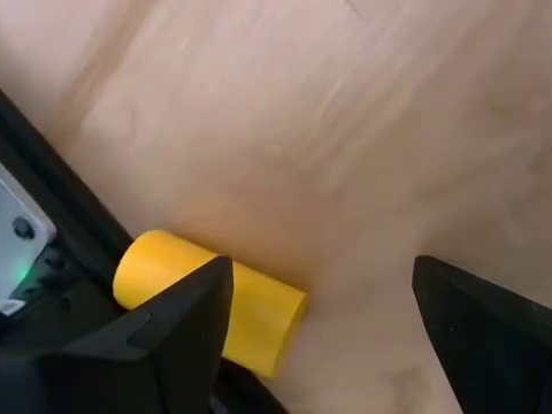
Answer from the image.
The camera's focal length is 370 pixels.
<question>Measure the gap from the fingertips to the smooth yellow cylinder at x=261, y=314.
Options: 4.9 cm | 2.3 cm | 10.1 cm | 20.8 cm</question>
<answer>2.3 cm</answer>
